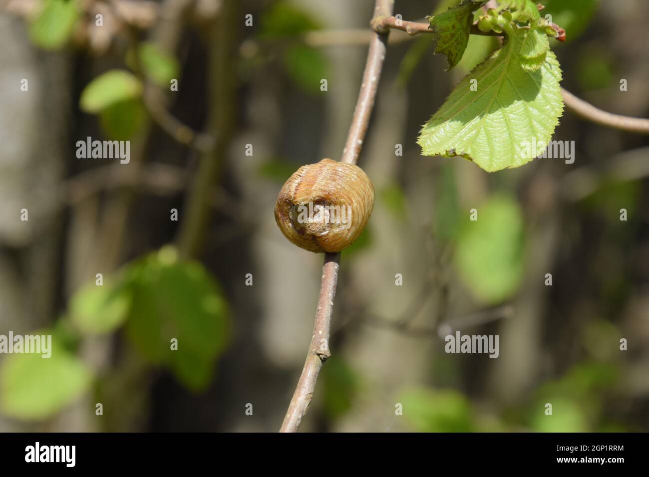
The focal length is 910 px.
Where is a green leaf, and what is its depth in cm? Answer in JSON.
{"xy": [497, 111], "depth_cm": 22.6}
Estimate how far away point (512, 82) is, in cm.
23.0
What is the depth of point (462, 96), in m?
0.23
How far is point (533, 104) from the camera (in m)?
0.23
